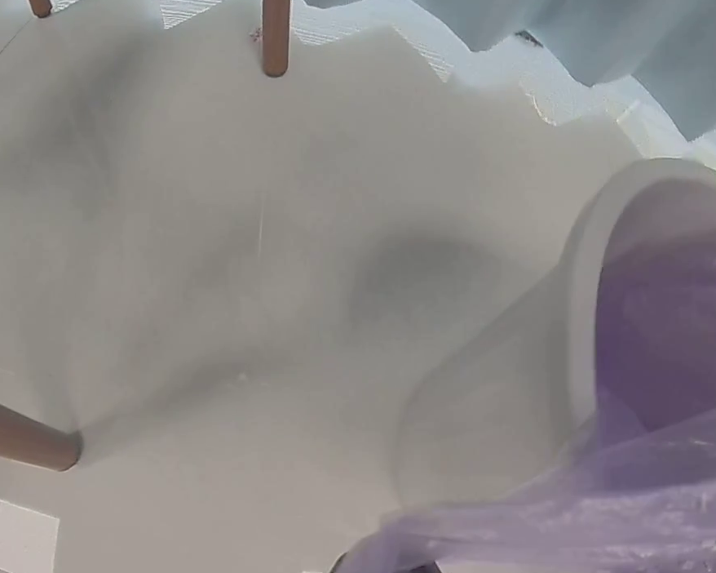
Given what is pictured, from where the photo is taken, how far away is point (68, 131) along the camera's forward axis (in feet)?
1.21

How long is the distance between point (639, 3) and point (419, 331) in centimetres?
46.8

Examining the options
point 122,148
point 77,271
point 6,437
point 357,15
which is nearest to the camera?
point 6,437

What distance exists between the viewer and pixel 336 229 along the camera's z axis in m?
0.38

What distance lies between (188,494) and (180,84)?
397 mm

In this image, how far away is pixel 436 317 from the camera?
0.36m

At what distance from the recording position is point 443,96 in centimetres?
48.4

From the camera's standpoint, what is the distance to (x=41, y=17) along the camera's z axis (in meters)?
0.42

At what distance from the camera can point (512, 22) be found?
473 millimetres

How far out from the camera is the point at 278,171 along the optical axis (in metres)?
0.39

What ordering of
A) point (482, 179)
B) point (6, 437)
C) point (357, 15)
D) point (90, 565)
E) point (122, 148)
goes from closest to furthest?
point (6, 437) → point (90, 565) → point (122, 148) → point (482, 179) → point (357, 15)

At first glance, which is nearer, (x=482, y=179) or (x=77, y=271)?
(x=77, y=271)

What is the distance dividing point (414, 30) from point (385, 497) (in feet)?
1.84

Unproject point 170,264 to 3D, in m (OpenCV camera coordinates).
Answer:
(-0.156, -0.020, 0.336)

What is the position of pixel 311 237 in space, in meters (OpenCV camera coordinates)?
(-0.040, -0.043, 0.371)

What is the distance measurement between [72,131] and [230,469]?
0.36 m

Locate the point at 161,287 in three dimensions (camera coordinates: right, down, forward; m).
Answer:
(-0.159, -0.001, 0.327)

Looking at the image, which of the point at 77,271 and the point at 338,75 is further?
the point at 338,75

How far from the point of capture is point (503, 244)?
0.41 metres

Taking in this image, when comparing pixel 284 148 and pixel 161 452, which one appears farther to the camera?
pixel 284 148

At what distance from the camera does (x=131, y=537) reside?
0.801 ft

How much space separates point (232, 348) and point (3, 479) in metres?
0.21

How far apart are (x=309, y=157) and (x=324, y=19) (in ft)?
0.77
